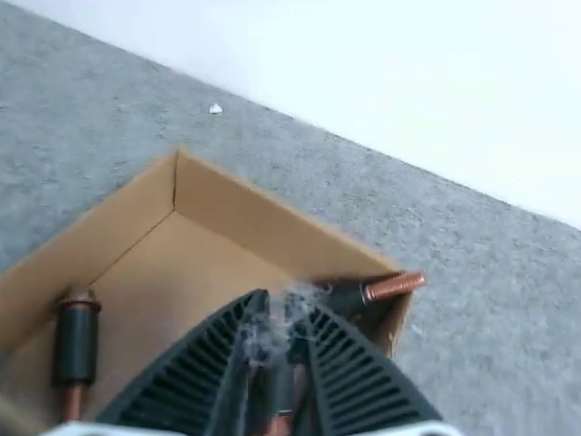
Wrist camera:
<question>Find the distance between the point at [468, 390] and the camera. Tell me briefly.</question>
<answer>The point at [468, 390] is at a depth of 24.7 centimeters.</answer>
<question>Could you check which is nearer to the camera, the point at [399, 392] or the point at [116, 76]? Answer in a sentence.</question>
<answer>Comparing how far the point at [399, 392] and the point at [116, 76] are from the camera, the nearer is the point at [399, 392].</answer>
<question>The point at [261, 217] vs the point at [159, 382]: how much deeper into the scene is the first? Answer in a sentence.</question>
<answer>Depth-wise, the point at [261, 217] exceeds the point at [159, 382] by 16.2 centimeters.</answer>
